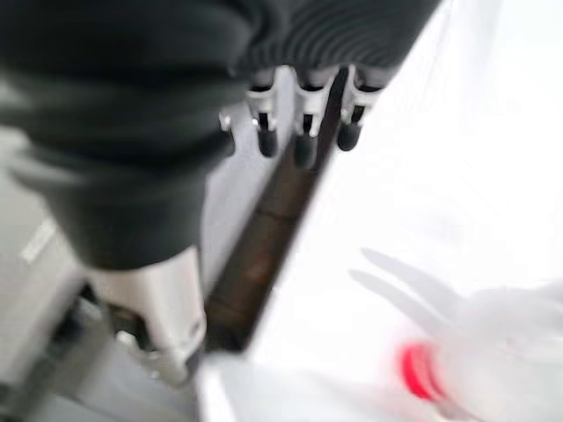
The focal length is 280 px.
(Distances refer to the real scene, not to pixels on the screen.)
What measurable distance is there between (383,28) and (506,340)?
0.724 feet

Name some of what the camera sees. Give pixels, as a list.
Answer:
- red cap [420,369]

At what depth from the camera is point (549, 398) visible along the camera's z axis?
17.0cm

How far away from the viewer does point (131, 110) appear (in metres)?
0.049

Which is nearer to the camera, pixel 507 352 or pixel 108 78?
pixel 108 78

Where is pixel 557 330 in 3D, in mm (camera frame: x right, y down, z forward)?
(183, 67, 172)

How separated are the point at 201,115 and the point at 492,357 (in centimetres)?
24.2

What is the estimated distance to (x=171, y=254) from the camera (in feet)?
0.237

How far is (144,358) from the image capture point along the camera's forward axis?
90mm

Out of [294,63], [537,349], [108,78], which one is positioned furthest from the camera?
[537,349]

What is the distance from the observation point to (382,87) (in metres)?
0.120

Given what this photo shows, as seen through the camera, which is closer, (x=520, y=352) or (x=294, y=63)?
(x=294, y=63)

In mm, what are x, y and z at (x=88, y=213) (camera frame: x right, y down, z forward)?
(-39, -2, 60)

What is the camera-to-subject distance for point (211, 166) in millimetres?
64

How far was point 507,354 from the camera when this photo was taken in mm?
186

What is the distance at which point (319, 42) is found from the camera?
2.46 inches
